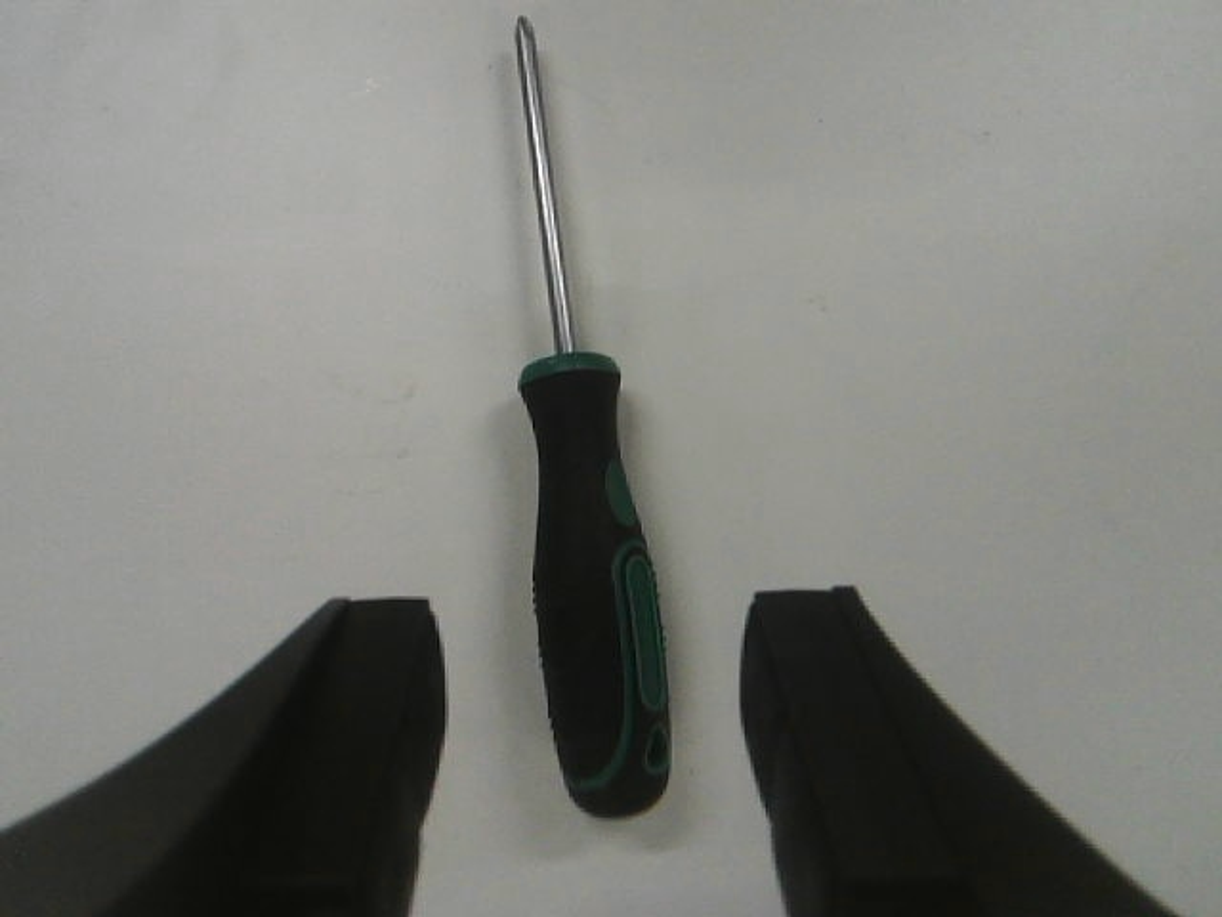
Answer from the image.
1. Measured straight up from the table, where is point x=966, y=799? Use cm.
17.8
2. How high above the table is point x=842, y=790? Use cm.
17.5
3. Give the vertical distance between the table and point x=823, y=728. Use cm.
16.7
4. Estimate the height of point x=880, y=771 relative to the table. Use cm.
17.3
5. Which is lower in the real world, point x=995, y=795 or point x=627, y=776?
point x=627, y=776
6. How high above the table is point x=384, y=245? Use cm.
0.0
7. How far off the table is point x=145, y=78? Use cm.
0.0
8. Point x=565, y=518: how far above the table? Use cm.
2.8
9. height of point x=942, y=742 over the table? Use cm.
17.0
